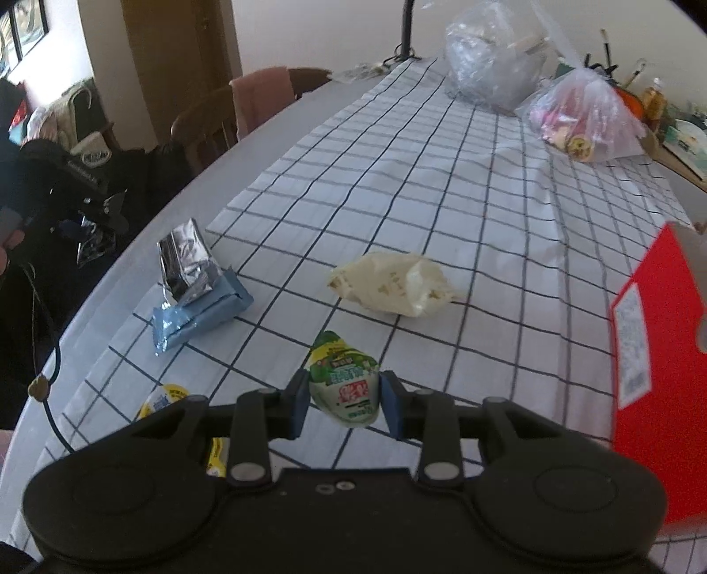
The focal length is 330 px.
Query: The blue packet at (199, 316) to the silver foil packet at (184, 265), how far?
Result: 0.044 m
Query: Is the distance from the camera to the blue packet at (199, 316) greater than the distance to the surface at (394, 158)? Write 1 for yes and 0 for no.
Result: 0
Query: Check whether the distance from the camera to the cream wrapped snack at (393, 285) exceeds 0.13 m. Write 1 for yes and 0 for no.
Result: 1
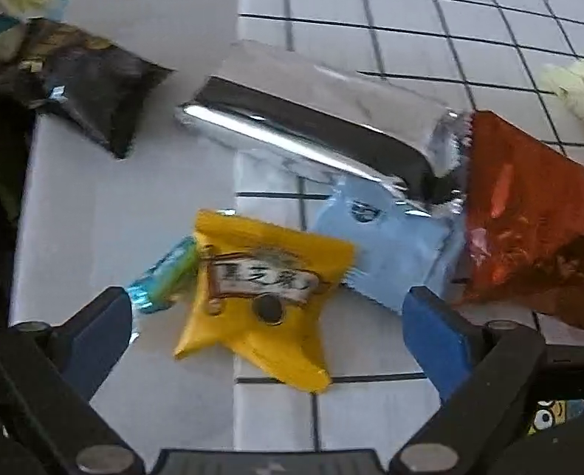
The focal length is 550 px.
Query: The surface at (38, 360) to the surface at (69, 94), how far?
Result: 0.154 m
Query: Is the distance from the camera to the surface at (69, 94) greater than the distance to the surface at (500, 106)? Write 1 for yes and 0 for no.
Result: 0
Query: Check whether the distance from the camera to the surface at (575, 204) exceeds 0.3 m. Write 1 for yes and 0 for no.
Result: 0
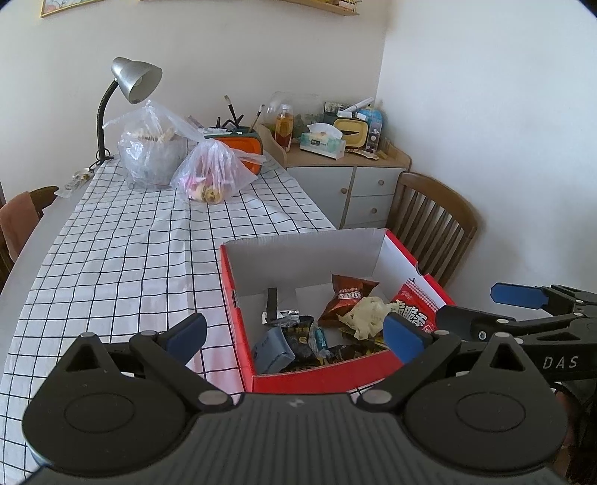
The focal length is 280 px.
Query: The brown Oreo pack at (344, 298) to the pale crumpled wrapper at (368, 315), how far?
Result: 0.053 m
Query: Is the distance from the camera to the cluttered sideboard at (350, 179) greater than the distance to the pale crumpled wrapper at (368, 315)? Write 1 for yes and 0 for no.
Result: 1
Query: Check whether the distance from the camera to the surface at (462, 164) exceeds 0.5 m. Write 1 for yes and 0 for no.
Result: 1
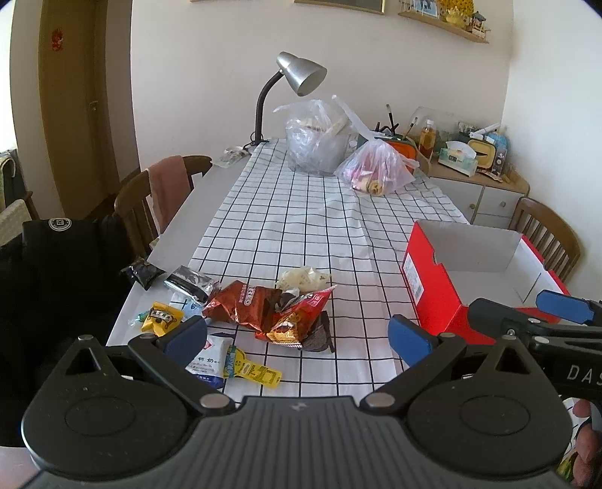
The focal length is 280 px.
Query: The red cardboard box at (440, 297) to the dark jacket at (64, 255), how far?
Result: 0.834 m
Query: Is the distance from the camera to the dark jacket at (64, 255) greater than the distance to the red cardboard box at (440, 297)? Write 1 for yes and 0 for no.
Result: 1
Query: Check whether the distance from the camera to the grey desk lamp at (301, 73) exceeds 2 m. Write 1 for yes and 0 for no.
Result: 0
